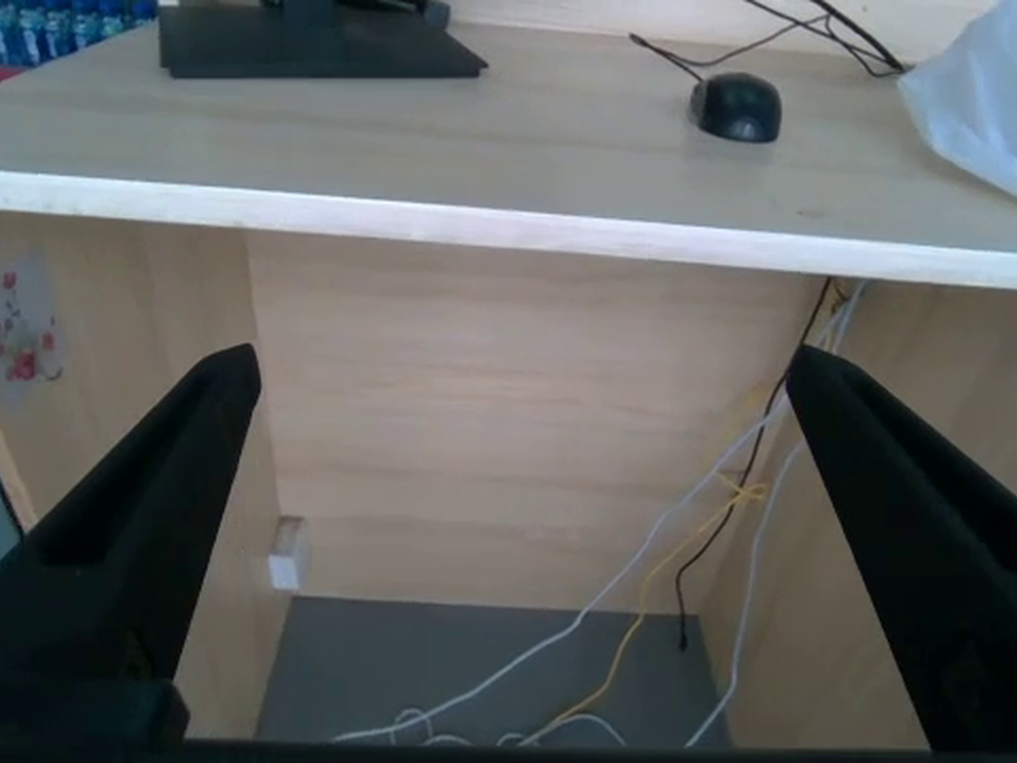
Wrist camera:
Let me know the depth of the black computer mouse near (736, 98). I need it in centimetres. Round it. Around 44 centimetres.
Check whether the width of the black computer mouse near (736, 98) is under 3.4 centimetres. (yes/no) No
